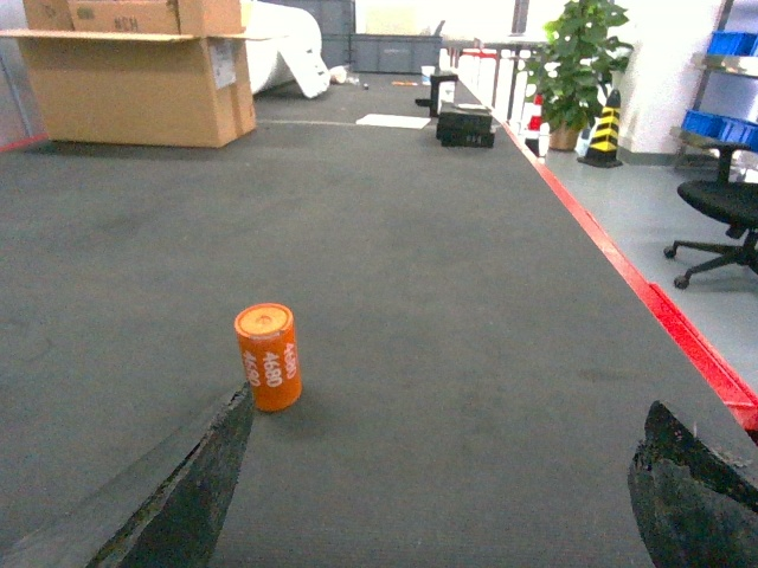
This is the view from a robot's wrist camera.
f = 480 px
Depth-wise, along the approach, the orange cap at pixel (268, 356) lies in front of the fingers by 0.222 m.
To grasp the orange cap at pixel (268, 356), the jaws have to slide left.
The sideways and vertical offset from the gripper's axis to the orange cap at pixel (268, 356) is 0.107 m to the left and 0.160 m down.
